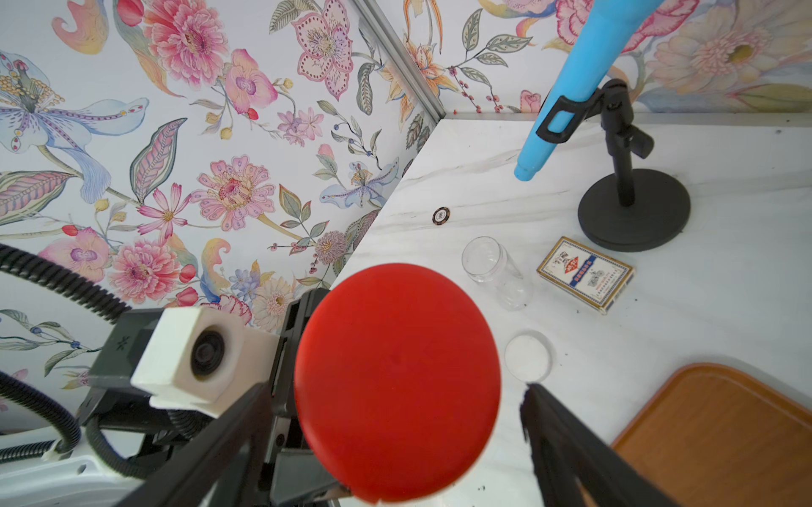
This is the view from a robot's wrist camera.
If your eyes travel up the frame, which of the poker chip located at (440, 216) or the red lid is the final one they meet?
The poker chip
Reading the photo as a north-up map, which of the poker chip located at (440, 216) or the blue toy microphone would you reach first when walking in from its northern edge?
The blue toy microphone
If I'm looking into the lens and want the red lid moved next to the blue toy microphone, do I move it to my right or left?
Left
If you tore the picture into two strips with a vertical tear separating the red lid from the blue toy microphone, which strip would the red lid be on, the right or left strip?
Left
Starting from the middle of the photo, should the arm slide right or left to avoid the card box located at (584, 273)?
Left
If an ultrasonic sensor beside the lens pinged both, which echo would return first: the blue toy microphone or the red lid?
The red lid
